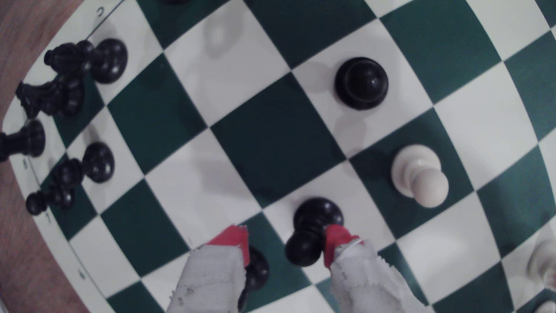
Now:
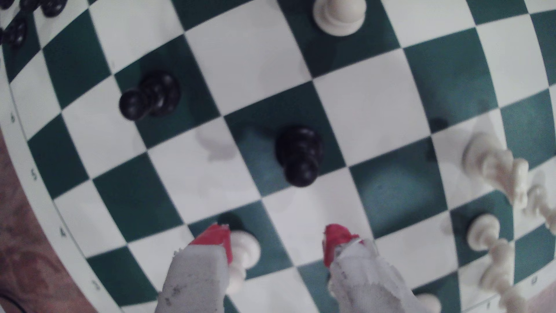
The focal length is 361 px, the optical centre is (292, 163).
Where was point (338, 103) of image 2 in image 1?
[421, 258]
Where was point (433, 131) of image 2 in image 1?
[503, 258]
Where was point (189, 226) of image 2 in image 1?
out of view
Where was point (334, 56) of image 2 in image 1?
[415, 219]
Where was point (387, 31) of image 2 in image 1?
[461, 181]
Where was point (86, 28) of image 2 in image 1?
[146, 204]
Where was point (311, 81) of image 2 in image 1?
[395, 245]
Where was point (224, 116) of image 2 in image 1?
[317, 286]
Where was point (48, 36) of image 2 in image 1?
[101, 204]
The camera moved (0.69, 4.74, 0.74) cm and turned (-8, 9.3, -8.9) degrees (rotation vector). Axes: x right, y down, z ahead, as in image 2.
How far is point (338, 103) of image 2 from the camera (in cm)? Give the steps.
Same point in image 1: (421, 258)
Lens distortion: too large to triangulate
Depth by eye ≈ 13.2 cm
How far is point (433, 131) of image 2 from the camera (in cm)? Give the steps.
Same point in image 1: (503, 258)
Lens distortion: too large to triangulate
Depth by eye ≈ 13.4 cm
